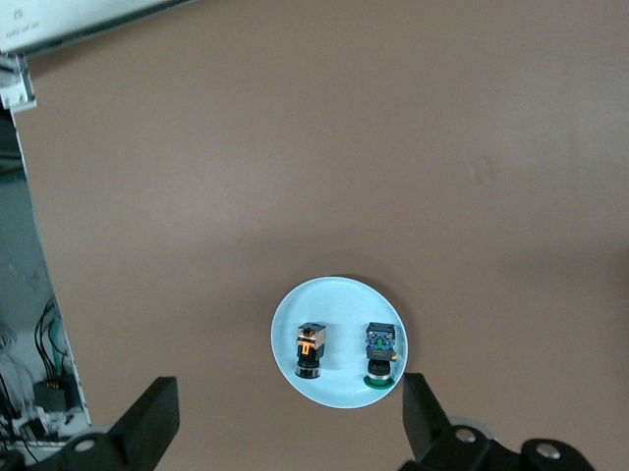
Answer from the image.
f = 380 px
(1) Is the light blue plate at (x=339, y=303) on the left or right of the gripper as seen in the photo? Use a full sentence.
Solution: Relative to the gripper, the light blue plate at (x=339, y=303) is on the right.
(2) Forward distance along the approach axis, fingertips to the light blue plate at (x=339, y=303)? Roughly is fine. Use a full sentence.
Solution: The forward offset of the light blue plate at (x=339, y=303) from the gripper's fingertips along the tool axis is 34 centimetres.
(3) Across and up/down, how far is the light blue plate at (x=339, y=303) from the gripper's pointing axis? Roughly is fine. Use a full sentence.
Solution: The in-plane displacement from the gripper axis to the light blue plate at (x=339, y=303) amounts to 4 centimetres to the right and 5 centimetres down.
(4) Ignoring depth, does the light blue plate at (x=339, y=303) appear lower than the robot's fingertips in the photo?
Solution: No.
